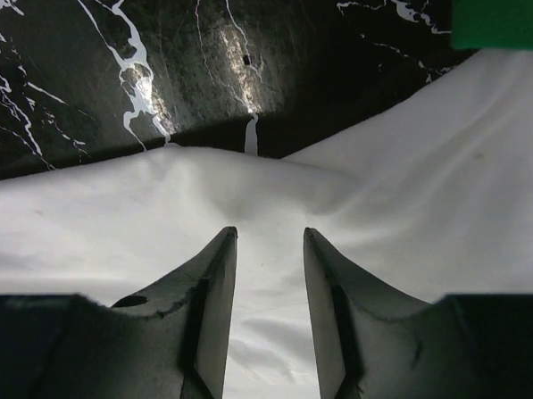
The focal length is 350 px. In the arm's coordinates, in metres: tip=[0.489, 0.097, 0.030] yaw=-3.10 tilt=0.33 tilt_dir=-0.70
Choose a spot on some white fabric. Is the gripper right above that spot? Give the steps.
White fabric: at (433, 193)
Going straight down, the gripper lands at: (274, 218)
Error right in the image ≈ 0.062 m
Error up in the image ≈ 0.023 m
Image right, in the arm's axes = (cos(yaw), sin(yaw)) = (cos(-3.10), sin(-3.10)) = (-0.999, -0.042)
Image up, in the arm's axes = (-sin(yaw), cos(yaw)) = (0.042, -0.999)
Move = error right × image right + error up × image up = 0.062 × (-0.999, -0.042) + 0.023 × (0.042, -0.999) = (-0.061, -0.026) m
New position = tip + move = (0.489, 0.097) + (-0.061, -0.026) = (0.428, 0.071) m
Distance to move = √((-0.061)² + (-0.026)²) = 0.066 m
Lined up (within 0.02 m)? 0.066 ≥ 0.02, so no
